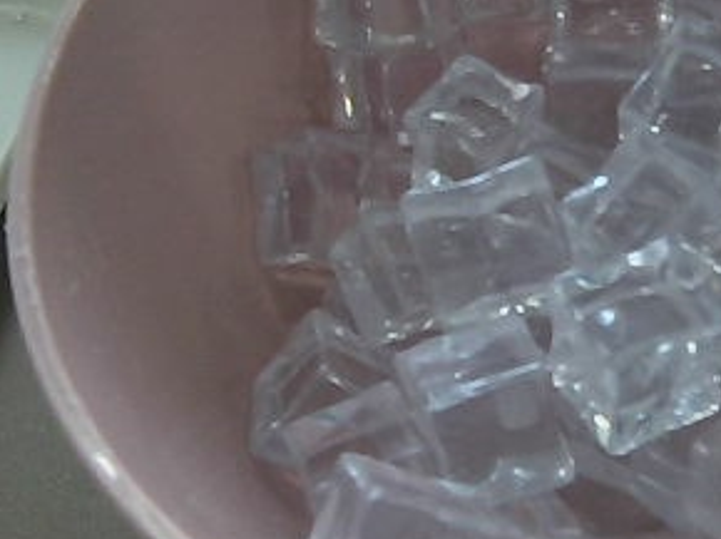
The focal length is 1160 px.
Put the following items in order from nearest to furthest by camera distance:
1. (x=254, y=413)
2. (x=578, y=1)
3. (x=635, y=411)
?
(x=635, y=411)
(x=254, y=413)
(x=578, y=1)

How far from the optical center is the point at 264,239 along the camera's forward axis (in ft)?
0.74

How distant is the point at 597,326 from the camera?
177 millimetres

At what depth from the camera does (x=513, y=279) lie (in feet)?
0.63

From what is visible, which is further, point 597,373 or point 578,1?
point 578,1

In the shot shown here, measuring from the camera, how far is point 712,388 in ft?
0.57

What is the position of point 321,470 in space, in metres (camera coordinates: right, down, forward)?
(-0.006, 0.032, 0.188)

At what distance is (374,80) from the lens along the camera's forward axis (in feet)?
0.76

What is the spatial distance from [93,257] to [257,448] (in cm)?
4.2

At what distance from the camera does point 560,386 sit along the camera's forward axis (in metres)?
0.18

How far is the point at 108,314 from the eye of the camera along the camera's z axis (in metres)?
0.18

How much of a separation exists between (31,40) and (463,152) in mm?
177

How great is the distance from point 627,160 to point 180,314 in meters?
0.08

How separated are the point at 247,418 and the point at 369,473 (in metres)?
0.05

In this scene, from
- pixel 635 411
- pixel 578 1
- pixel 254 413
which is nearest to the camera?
pixel 635 411

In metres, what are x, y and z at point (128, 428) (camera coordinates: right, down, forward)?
(-0.031, 0.021, 0.159)

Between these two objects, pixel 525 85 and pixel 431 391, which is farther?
pixel 525 85

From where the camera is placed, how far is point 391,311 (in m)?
0.20

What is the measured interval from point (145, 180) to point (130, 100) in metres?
0.01

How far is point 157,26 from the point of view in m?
0.21

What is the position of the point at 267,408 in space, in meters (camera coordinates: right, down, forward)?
(-0.016, 0.024, 0.203)

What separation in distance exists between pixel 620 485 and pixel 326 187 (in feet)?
0.27

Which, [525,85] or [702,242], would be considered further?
[525,85]
